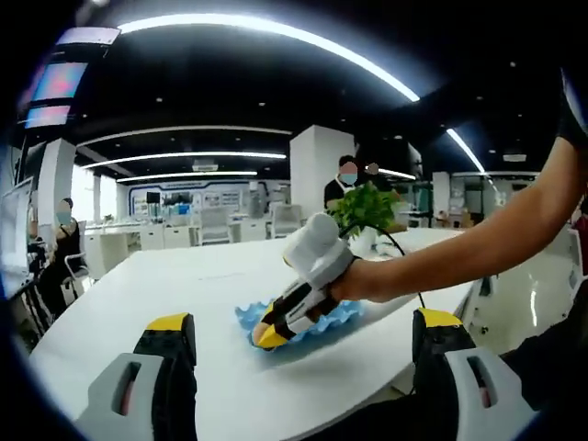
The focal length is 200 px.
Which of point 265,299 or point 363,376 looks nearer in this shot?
point 363,376

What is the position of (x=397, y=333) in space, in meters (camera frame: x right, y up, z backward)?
(0.183, -0.206, -0.294)

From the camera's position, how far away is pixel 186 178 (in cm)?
544.5

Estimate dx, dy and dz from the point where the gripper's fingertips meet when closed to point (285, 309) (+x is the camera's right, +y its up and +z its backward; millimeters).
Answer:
(-21, -78, -152)

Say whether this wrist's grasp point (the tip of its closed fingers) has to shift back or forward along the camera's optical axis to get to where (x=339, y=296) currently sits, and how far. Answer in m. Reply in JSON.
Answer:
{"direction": "forward", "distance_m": 0.102}

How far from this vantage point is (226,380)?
195mm

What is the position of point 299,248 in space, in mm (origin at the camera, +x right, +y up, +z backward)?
(-1, -28, -220)

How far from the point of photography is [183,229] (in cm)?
236.1

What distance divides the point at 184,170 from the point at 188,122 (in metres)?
2.650

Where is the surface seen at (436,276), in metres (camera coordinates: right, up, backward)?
(0.166, -0.063, -0.190)

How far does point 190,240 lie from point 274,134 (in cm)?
301.4

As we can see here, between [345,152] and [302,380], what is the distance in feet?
13.241

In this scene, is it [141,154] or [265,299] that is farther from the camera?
[141,154]

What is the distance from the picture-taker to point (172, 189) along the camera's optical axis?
530.3cm

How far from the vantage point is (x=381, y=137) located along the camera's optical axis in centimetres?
414.0

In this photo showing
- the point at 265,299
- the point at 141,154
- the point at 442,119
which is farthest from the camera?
the point at 141,154

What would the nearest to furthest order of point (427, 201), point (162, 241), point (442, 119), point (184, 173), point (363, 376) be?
point (363, 376) → point (427, 201) → point (162, 241) → point (442, 119) → point (184, 173)

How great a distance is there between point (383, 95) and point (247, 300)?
3432 mm

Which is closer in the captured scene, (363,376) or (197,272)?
(363,376)

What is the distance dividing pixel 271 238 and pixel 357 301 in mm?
2738

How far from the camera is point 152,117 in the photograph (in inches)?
93.88

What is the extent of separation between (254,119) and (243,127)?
1.209 ft

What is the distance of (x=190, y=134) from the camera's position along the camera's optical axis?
3.468 meters

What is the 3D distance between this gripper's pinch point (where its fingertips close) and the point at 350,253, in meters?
0.123

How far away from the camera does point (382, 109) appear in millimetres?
2948

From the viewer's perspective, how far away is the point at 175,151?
4.113 metres

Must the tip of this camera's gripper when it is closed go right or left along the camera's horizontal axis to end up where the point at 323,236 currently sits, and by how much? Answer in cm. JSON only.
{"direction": "right", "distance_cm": 2.8}
